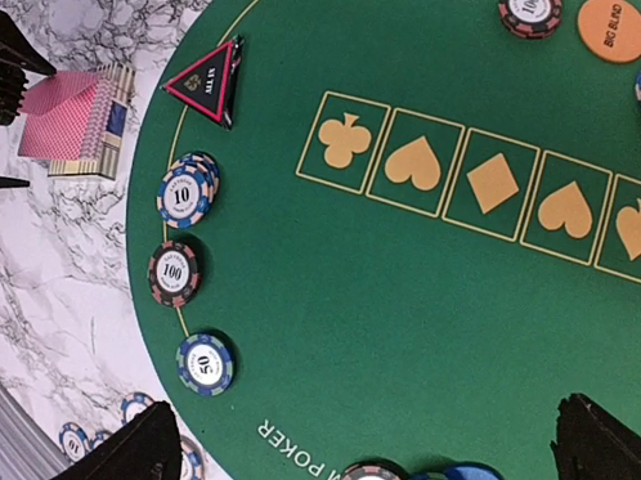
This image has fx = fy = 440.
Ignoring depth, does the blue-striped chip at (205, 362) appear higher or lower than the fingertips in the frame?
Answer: higher
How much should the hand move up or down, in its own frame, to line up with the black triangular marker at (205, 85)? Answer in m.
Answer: up 0.040m
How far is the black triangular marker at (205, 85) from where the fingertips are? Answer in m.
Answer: 0.252m
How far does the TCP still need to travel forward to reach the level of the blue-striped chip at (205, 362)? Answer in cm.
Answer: 12.3cm
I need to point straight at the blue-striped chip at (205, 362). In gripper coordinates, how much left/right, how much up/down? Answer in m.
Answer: left 0.100m and down 0.108m
